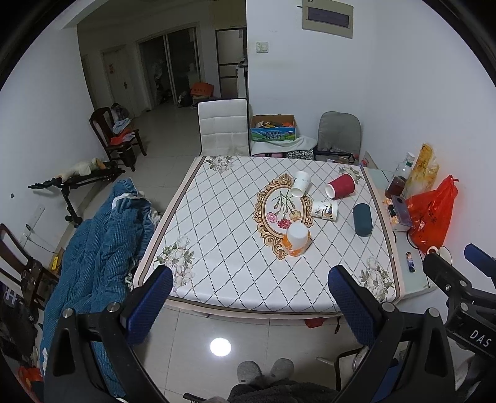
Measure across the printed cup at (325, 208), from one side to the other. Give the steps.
True span ~ 6.4 cm
Edges: (323, 219), (327, 199)
Apparent span = sqrt((327 - 323)**2 + (219 - 199)**2) = 20 px
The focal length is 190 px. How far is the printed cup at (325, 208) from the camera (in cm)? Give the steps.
Distance = focal length * true span / apparent span = 190 * 6.4 / 20 = 60.8 cm
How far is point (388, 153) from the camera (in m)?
0.889
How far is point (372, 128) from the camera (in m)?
1.056
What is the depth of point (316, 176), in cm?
73.8
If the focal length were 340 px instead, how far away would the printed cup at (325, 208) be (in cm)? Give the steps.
Distance = focal length * true span / apparent span = 340 * 6.4 / 20 = 108.8 cm
